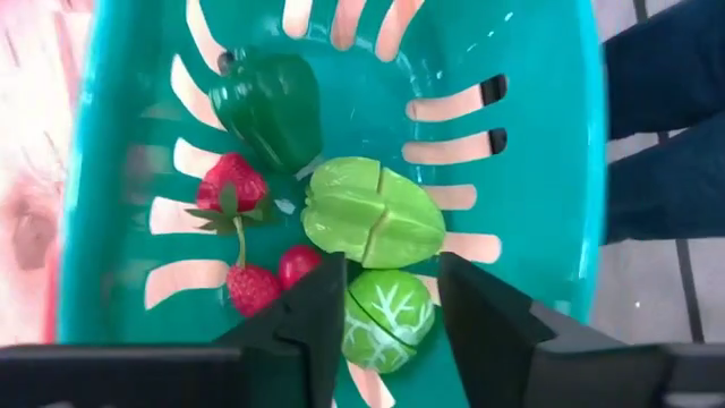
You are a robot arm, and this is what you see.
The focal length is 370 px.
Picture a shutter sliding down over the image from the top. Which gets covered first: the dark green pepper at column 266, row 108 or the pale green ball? the dark green pepper
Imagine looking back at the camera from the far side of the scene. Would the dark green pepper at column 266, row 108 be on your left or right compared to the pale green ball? right
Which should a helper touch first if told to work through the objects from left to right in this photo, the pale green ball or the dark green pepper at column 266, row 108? the dark green pepper
